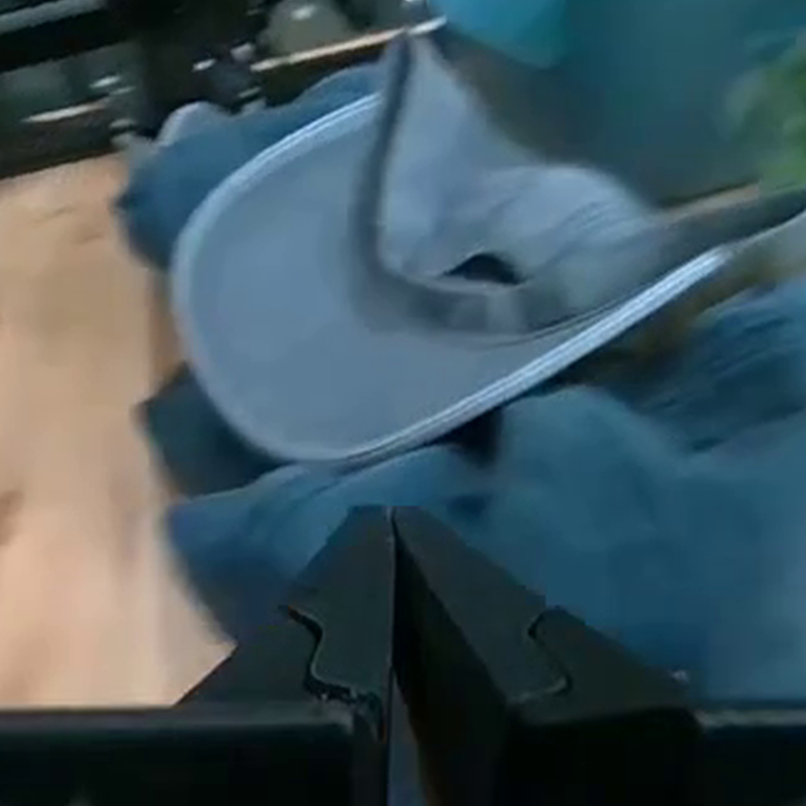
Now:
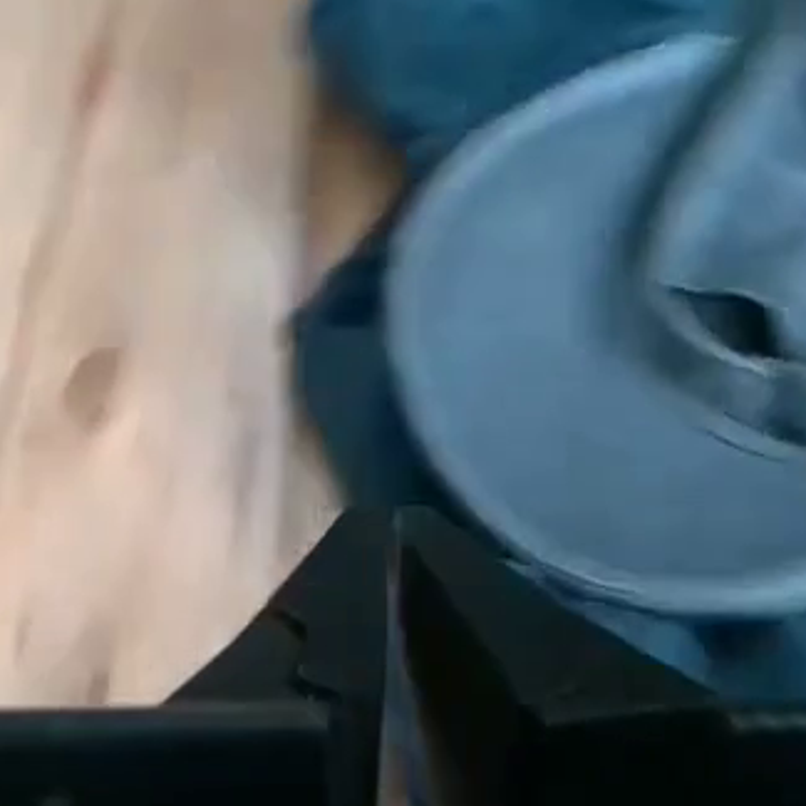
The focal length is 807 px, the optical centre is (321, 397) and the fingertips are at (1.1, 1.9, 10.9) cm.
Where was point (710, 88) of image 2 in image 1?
[385, 122]
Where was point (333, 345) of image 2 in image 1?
[170, 403]
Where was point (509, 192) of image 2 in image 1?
[250, 233]
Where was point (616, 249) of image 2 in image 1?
[354, 248]
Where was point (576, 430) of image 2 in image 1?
[353, 372]
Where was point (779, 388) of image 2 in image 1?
[523, 300]
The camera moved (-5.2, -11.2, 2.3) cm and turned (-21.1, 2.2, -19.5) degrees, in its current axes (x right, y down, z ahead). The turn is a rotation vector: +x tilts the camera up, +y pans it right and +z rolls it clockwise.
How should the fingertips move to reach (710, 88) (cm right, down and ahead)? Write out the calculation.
Same point in image 1: (385, 122)
Lens distortion: small
Without the rotation = (385, 122) rotated by (21.1, -2.2, 19.5) degrees = (530, -224)
Parallax in y = -224 − 88 = -312 px
Pixels from centre = -224 − 397 = -621 px
Depth = (focal length × move down − pixels from centre × move ahead) / parallax = (807 × (-11.2) − (-621) × 2.3) / (-312) = (-9038.4 − (-1428.3)) / (-312) = -7610.1 / (-312) = 24.4 cm
Right of the camera ≈ 11.9 cm
Down from the camera ≈ -9.5 cm
Offset = (right, down, depth) − fingertips = (11.9, -9.5, 24.4) − (1.1, 1.9, 10.9) = (10.8, -11.4, 13.5) cm
Between the fingers? no
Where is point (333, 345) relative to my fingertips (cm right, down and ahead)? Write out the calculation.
Same point in image 1: (170, 403)
Lens distortion: small
Without the rotation = (170, 403) rotated by (21.1, -2.2, 19.5) degrees = (185, 34)
Parallax in y = 34 − 345 = -311 px
Pixels from centre = 34 − 397 = -363 px
Depth = (focal length × move down − pixels from centre × move ahead) / parallax = (807 × (-11.2) − (-363) × 2.3) / (-311) = (-9038.4 − (-834.9)) / (-311) = -8203.5 / (-311) = 26.4 cm
Right of the camera = (x − centre x) × depth / focal length = (333 − 321) × 26.4 / 807 = 0.4 cm
Down from the camera = (y − centre y) × depth / focal length = (345 − 397) × 26.4 / 807 = -1.7 cm
Offset = (right, down, depth) − fingertips = (0.4, -1.7, 26.4) − (1.1, 1.9, 10.9) = (-0.7, -3.6, 15.5) cm
Between the fingers? no
